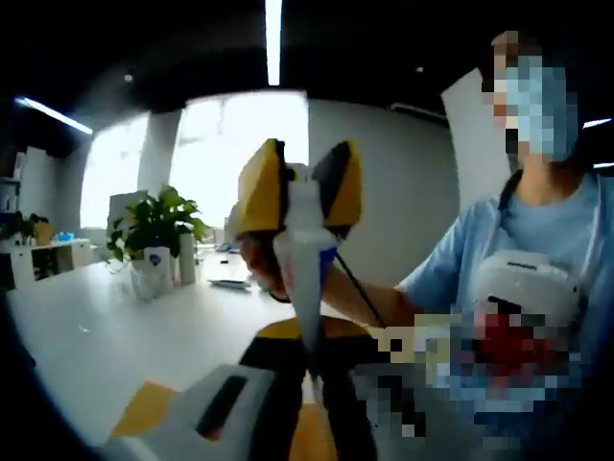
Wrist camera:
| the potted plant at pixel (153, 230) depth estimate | 54.7 cm |
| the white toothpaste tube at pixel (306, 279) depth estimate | 7.4 cm |
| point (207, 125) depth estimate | 212.0 cm |
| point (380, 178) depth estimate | 242.3 cm |
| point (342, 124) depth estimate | 234.7 cm |
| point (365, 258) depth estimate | 244.3 cm |
